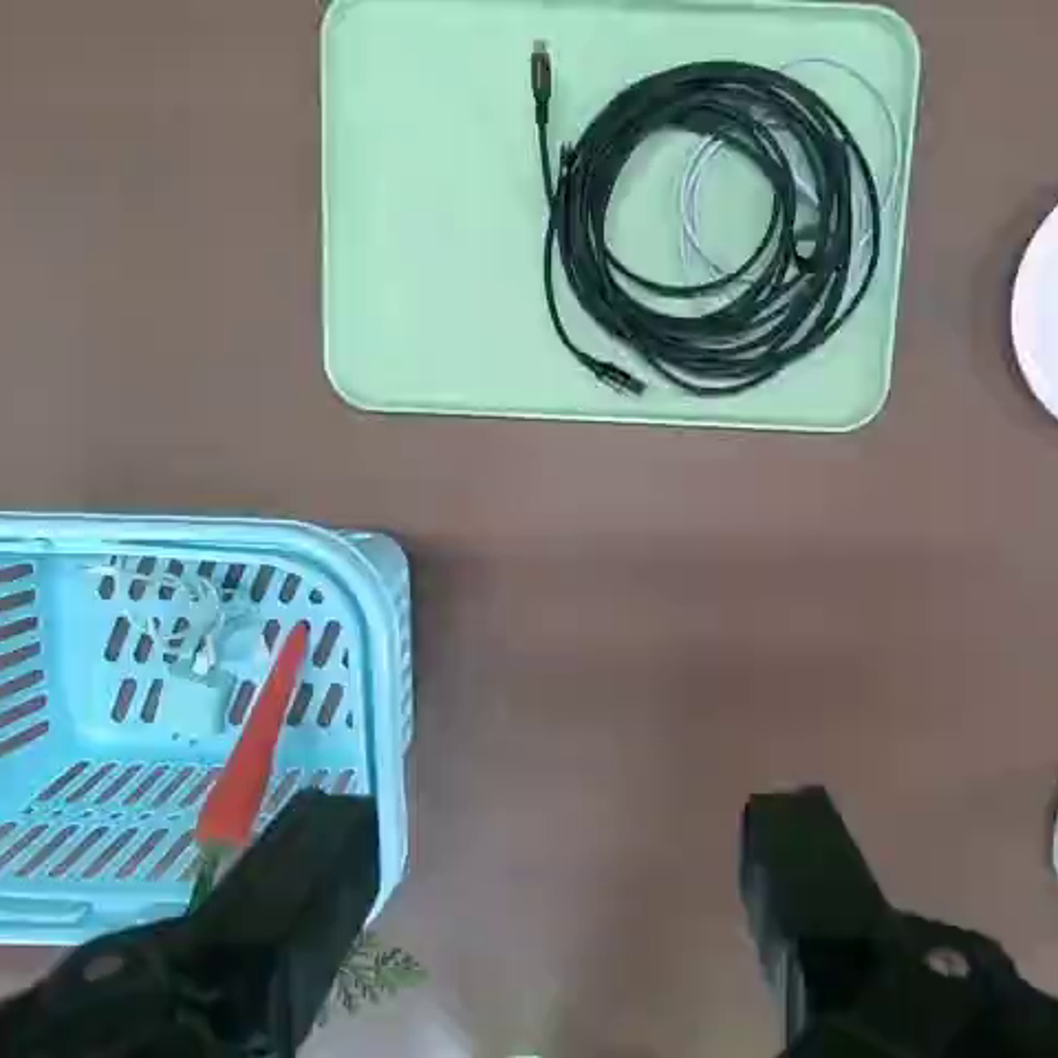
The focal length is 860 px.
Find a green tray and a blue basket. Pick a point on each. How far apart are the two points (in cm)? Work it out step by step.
Green tray: at (433, 199), depth ≈ 55.7 cm
Blue basket: at (76, 717), depth ≈ 62.1 cm
Offset in the image plane ≈ 45.0 cm
Depth offset = 62.1 - 55.7 = 6.4 cm
Distance = √(offset in the image plane² + depth offset²) = √(45.0² + 6.4²) = 45.5 cm
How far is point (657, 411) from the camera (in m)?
0.579
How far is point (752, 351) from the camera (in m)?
0.562
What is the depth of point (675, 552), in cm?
59.7
